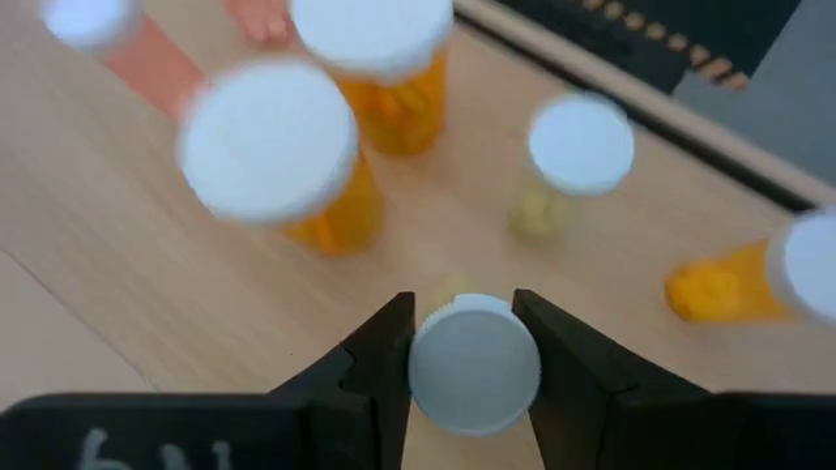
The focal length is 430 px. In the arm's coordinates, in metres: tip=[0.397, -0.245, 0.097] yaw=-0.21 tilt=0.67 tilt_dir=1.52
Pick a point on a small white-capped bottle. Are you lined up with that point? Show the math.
Small white-capped bottle: at (476, 362)
Spot straight below the gripper: (464, 309)
Error right in the picture ~ 0.003 m
Error up in the picture ~ -0.013 m
Picture right, in the arm's axes = (cos(yaw), sin(yaw)) = (cos(-0.21), sin(-0.21)) = (0.978, -0.208)
Picture up, in the arm's axes = (-sin(yaw), cos(yaw)) = (0.208, 0.978)
Move = error right * picture right + error up * picture up = 0.003 * (0.978, -0.208) + (-0.013) * (0.208, 0.978) = (0.000, -0.013) m
Target = tip + move = (0.397, -0.245) + (0.000, -0.013) = (0.397, -0.258) m
Length of the move = sqrt(0.000**2 + (-0.013)**2) = 0.013 m
Lined up (within 0.02 m)? 0.013 < 0.02, so yes
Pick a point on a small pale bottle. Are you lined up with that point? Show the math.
Small pale bottle: at (574, 159)
Spot straight below the gripper: (464, 309)
Error right in the picture ~ 0.029 m
Error up in the picture ~ 0.036 m
Picture right, in the arm's axes = (cos(yaw), sin(yaw)) = (cos(-0.21), sin(-0.21)) = (0.978, -0.208)
Picture up, in the arm's axes = (-sin(yaw), cos(yaw)) = (0.208, 0.978)
Move = error right * picture right + error up * picture up = 0.029 * (0.978, -0.208) + 0.036 * (0.208, 0.978) = (0.036, 0.029) m
Target = tip + move = (0.397, -0.245) + (0.036, 0.029) = (0.433, -0.216) m
Length of the move = sqrt(0.036**2 + 0.029**2) = 0.046 m
Lined up (within 0.02 m)? 0.046 >= 0.02, so no
